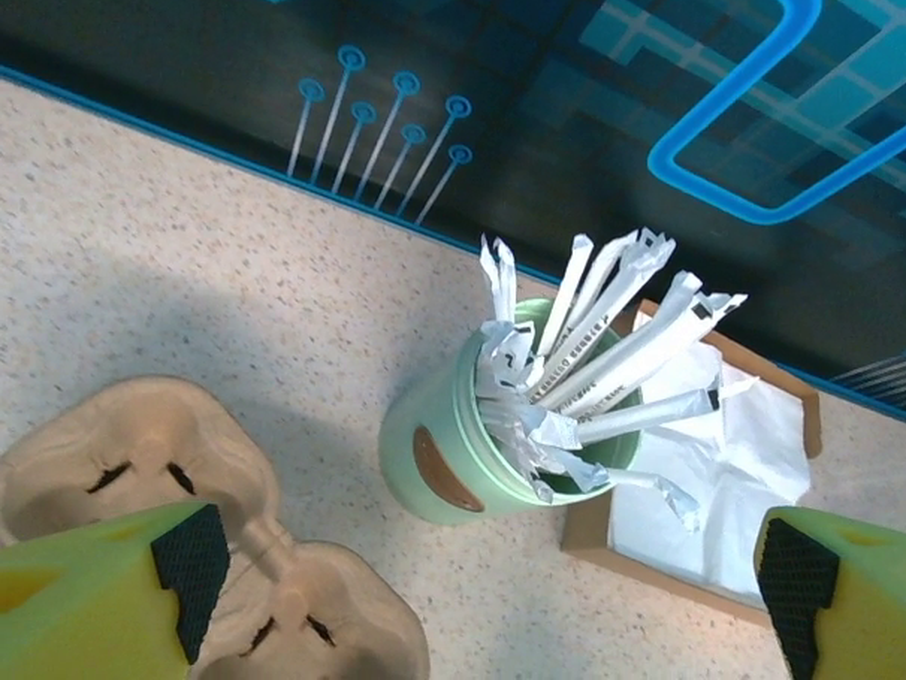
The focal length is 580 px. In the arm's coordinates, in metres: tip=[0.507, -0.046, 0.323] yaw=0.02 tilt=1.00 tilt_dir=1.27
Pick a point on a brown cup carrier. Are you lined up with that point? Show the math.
Brown cup carrier: pixel (304, 612)
Spot straight below the gripper: (279, 577)
Gap right in the picture ≈ 0.020 m
Gap up in the picture ≈ -0.015 m
Picture right, in the arm's axes = (cos(yaw), sin(yaw)) = (cos(0.02), sin(0.02)) = (1.000, 0.020)
Picture up, in the arm's axes = (-sin(yaw), cos(yaw)) = (-0.020, 1.000)
Move = gap right × picture right + gap up × picture up = 0.020 × (1.000, 0.020) + (-0.015) × (-0.020, 1.000) = (0.020, -0.015) m
Target = tip + move = (0.507, -0.046) + (0.020, -0.015) = (0.527, -0.061) m
Length of the move = √(0.020² + (-0.015)²) = 0.025 m
Lined up (within 0.02 m)? 0.025 ≥ 0.02, so no
